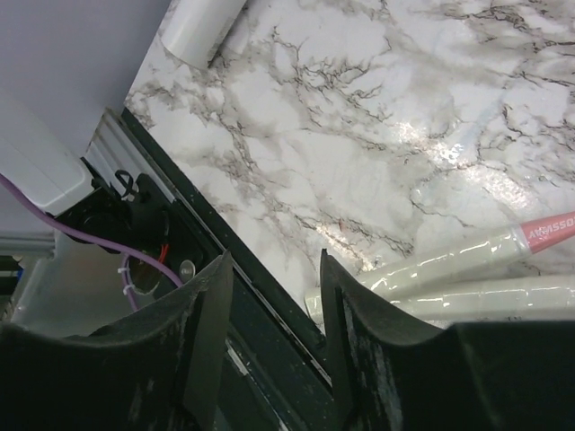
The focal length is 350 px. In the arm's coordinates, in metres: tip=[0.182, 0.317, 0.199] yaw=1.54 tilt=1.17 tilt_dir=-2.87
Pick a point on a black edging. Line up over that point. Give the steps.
Black edging: at (282, 368)
Going straight down, the gripper lands at: (389, 274)
Error right in the image ≈ -0.135 m
Error up in the image ≈ -0.089 m
Image right, in the arm's axes = (cos(yaw), sin(yaw)) = (cos(1.54), sin(1.54)) = (0.031, 1.000)
Image up, in the arm's axes = (-sin(yaw), cos(yaw)) = (-1.000, 0.031)
Move = error right × image right + error up × image up = -0.135 × (0.031, 1.000) + (-0.089) × (-1.000, 0.031) = (0.085, -0.138) m
Goal = tip + move = (0.182, 0.317) + (0.085, -0.138) = (0.267, 0.179) m
Distance to move = √(0.085² + (-0.138)²) = 0.162 m
Already lined up (within 0.02 m)? 0.162 ≥ 0.02, so no
